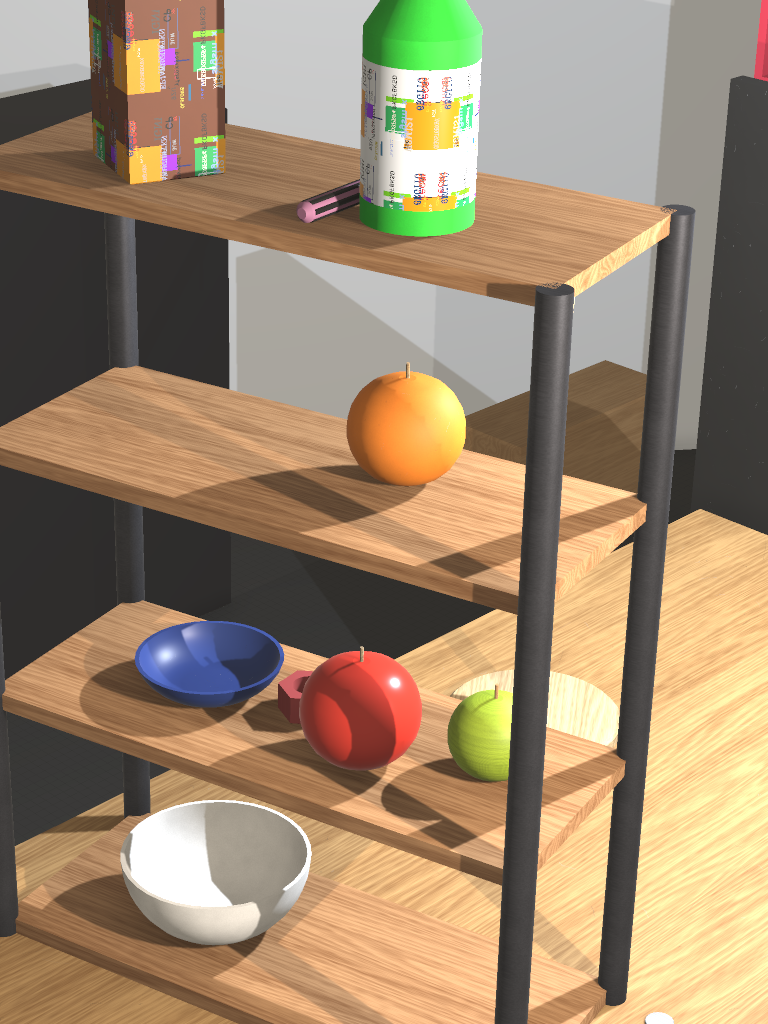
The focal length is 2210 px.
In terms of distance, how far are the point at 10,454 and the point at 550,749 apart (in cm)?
41.4

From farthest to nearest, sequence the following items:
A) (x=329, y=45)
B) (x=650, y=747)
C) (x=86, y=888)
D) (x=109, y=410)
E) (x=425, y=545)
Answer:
(x=329, y=45)
(x=650, y=747)
(x=86, y=888)
(x=109, y=410)
(x=425, y=545)

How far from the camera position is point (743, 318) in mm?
2214

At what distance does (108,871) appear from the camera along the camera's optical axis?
5.557ft

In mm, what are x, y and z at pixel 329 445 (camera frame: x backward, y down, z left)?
(-1480, -45, 36)

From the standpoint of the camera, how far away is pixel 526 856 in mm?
1353

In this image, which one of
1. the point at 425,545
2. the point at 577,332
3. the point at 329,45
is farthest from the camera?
the point at 577,332

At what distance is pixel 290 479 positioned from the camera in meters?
1.43

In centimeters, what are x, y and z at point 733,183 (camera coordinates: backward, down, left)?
(-217.3, -32.3, -34.4)

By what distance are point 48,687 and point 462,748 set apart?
314mm

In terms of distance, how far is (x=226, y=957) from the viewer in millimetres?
1601

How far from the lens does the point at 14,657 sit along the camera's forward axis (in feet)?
10.75

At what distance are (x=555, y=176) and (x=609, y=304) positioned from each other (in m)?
0.27

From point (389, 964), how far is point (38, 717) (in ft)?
1.02

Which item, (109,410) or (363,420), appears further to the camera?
(109,410)

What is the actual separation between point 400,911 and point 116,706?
0.925 ft

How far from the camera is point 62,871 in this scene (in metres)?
1.69

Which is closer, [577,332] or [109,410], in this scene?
[109,410]

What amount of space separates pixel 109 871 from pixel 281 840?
0.14 meters

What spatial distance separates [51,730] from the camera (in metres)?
3.23

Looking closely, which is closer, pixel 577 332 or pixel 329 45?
pixel 329 45

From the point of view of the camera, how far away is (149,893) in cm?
157.0

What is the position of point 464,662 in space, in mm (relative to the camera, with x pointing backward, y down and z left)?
(-2023, 138, -74)
